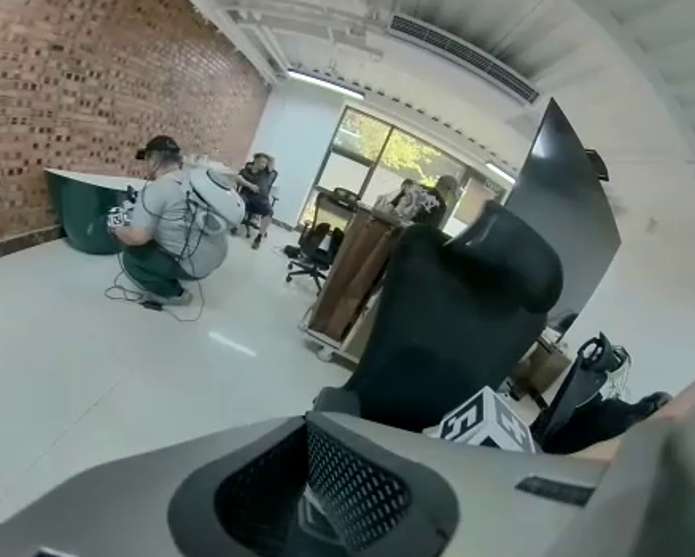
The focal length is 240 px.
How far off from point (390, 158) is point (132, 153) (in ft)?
13.100

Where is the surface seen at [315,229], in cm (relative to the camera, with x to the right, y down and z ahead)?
(-35.6, -56.0, 270.1)

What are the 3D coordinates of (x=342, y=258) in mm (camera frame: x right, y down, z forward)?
(-31, -136, 1624)

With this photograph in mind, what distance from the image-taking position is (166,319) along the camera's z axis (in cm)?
130.1

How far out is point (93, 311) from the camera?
38.28 inches

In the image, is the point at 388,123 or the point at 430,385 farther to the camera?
the point at 388,123

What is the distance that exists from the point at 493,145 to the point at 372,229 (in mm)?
3851

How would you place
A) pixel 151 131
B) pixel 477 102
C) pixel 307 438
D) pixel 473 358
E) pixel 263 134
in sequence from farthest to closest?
pixel 263 134 → pixel 477 102 → pixel 151 131 → pixel 473 358 → pixel 307 438

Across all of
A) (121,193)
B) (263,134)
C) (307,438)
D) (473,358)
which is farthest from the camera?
(263,134)

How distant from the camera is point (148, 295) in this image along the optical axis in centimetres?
137.2

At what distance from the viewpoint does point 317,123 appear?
4.033 m

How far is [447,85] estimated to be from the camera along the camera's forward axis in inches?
109.45

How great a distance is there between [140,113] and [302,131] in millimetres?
2919

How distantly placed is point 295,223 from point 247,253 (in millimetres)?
1727

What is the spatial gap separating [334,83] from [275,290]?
3624 mm

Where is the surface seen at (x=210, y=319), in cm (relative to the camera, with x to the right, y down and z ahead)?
(-99.2, 29.5, 155.4)

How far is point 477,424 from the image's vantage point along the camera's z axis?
15.1 centimetres

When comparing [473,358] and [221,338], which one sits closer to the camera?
[473,358]

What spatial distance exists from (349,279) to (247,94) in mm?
3866

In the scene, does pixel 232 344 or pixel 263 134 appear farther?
pixel 263 134

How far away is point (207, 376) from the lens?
1.132 metres

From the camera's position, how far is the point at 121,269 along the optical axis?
1.422 m

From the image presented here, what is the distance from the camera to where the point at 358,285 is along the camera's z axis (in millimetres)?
1686
